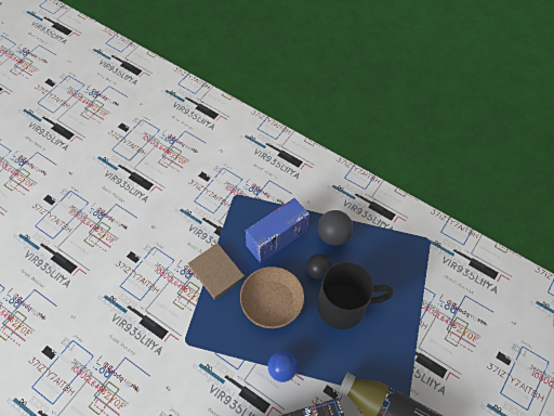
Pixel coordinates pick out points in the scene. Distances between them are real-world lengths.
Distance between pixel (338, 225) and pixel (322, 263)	6.4 cm
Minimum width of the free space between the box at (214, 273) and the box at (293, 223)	3.5 cm
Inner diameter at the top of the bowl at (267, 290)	9.3 cm
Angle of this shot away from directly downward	29 deg
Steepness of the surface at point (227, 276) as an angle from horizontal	0 deg
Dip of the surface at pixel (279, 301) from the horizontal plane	0 deg
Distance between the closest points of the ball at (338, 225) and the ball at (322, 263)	2.2 cm
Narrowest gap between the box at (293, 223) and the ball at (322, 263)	4.7 cm
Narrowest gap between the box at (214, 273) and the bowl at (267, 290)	1.3 cm
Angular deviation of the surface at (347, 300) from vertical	90 deg
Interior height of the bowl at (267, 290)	2.0 cm
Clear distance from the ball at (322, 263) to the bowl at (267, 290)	2.2 cm
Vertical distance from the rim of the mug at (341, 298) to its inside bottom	8.4 cm
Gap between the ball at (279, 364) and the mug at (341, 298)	7.5 cm
